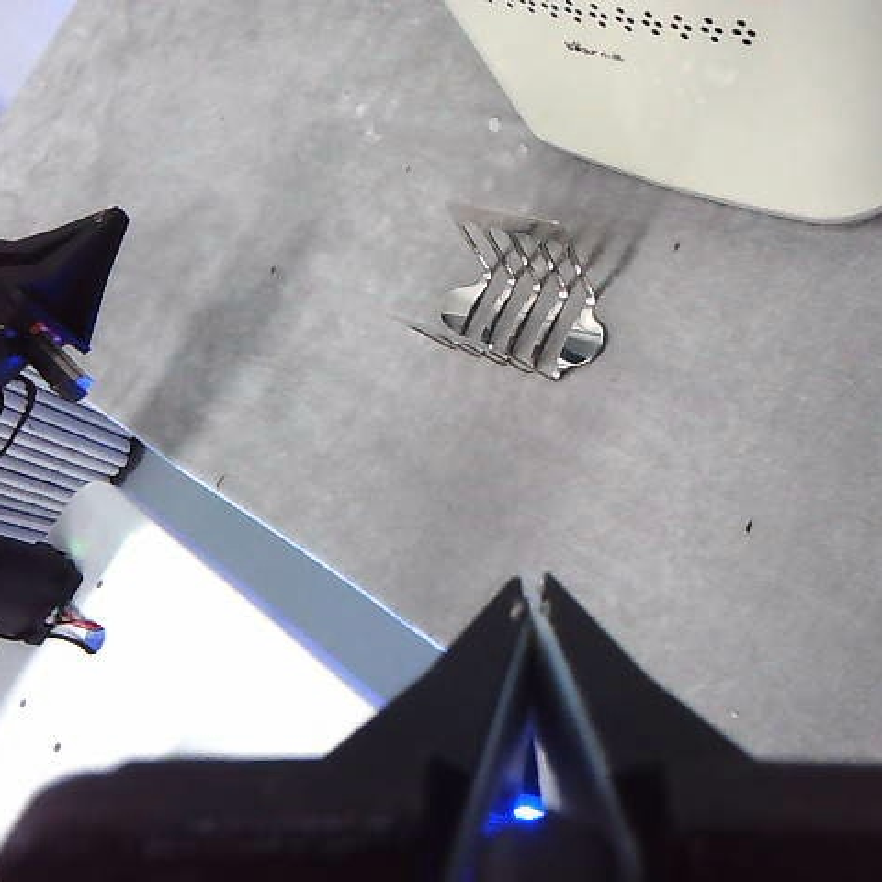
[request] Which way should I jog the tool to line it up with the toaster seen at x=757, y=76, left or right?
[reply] right
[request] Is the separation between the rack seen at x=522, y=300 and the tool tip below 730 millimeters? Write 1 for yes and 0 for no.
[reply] 1
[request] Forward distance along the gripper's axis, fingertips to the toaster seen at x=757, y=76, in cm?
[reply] 25.4
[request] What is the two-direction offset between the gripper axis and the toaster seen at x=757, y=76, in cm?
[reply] 8.8 to the right / 8.7 up
